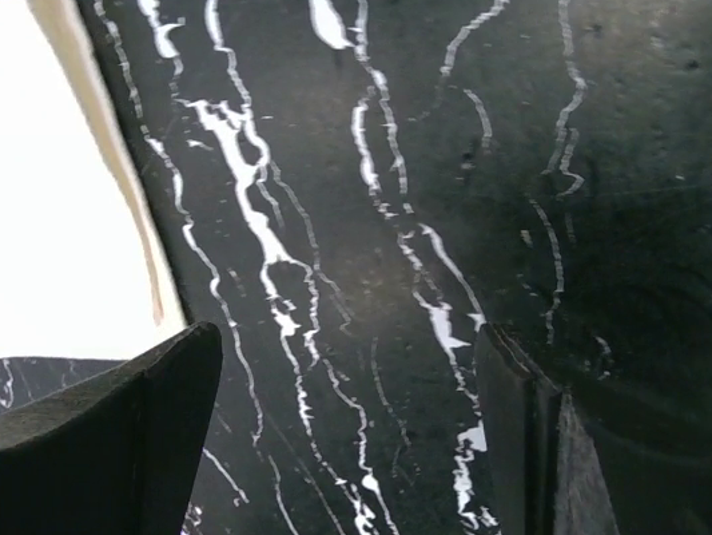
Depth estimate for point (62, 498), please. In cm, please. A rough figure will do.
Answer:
7 cm
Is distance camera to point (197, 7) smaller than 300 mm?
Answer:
yep
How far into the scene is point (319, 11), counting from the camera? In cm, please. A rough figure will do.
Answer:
17 cm
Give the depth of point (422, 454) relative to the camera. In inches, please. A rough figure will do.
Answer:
8 in
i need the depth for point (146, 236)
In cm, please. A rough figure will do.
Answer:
24 cm
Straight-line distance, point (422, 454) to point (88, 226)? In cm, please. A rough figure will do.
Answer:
17 cm
